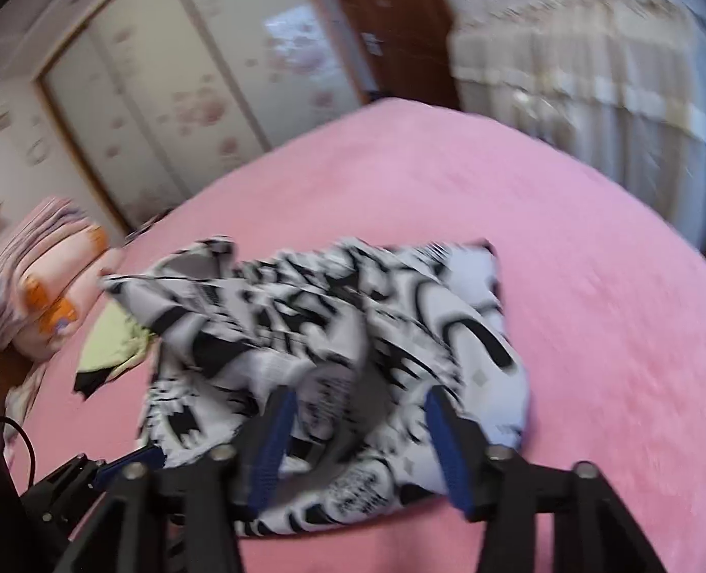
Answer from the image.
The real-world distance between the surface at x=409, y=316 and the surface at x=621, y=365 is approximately 16.9 centimeters.
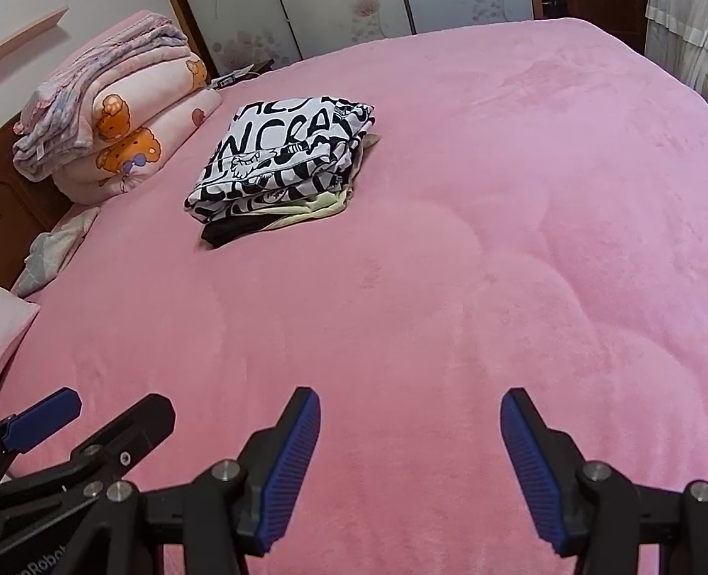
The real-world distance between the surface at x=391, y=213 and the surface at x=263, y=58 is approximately 218.3 centimeters.
